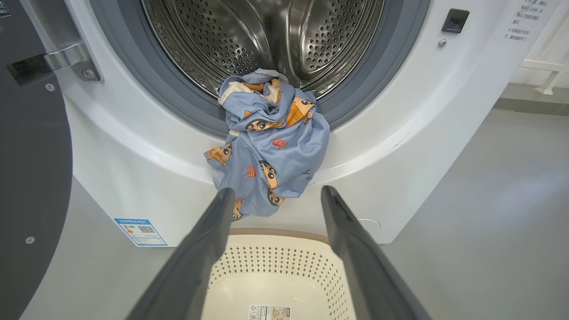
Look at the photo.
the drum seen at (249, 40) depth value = 22 in.
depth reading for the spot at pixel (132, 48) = 9 in.
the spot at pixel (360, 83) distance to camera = 11 in.
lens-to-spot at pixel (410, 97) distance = 11 in.
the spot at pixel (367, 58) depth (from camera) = 11 in.
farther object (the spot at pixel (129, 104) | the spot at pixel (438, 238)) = The spot at pixel (438, 238).
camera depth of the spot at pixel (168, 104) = 10 in.
